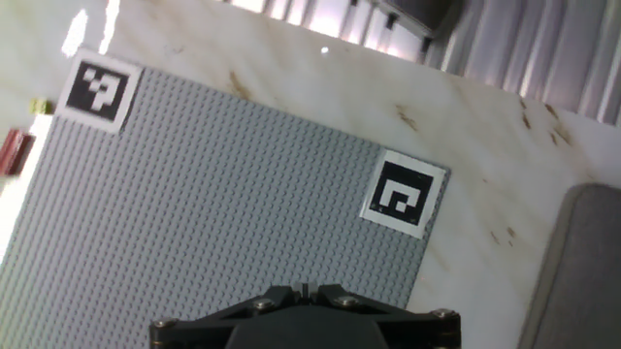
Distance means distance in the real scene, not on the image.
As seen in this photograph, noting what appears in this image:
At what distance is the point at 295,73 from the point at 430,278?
0.239m

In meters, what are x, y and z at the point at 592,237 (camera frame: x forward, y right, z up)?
(0.404, 0.256, -0.061)

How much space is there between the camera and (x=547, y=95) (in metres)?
0.433

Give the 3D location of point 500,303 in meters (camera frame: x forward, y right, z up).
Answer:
(0.422, 0.179, -0.128)

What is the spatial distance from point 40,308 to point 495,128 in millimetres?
473

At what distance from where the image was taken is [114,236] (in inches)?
16.77

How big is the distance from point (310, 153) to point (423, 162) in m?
0.111

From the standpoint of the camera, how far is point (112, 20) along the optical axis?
0.432 m

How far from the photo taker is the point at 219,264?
16.68 inches

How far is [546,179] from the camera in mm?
427

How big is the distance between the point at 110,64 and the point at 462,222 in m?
0.375

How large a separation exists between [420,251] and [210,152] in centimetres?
22.5

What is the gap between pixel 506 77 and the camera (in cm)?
43.4

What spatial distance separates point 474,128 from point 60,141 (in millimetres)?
403

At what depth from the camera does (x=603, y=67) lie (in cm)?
43.2

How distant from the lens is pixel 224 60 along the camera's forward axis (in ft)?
1.416

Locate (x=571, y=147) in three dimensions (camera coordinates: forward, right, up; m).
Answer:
(0.429, 0.251, 0.022)

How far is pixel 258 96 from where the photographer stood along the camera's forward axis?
1.413ft
